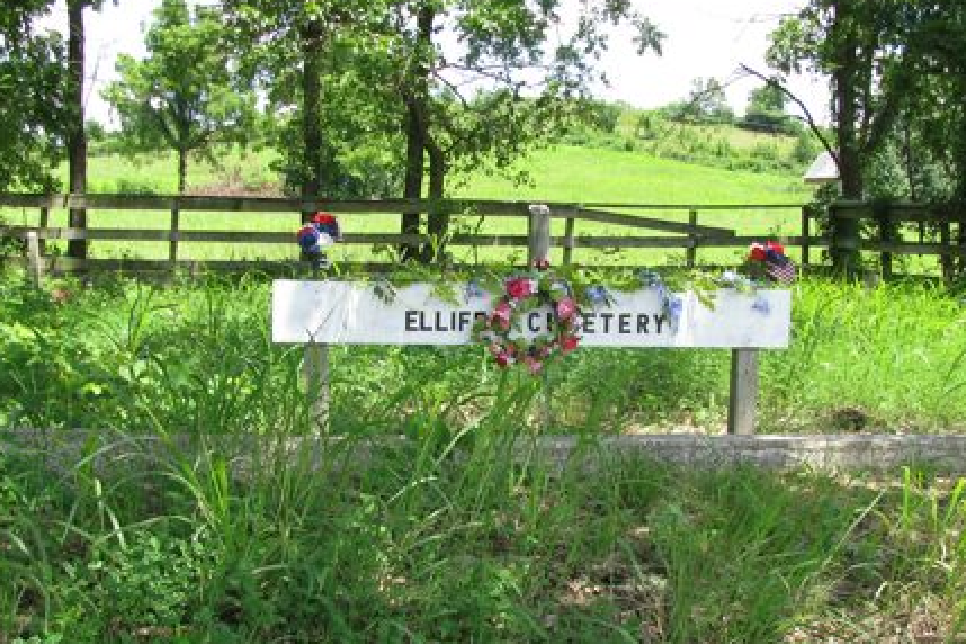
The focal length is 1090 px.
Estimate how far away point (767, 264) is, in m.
5.020
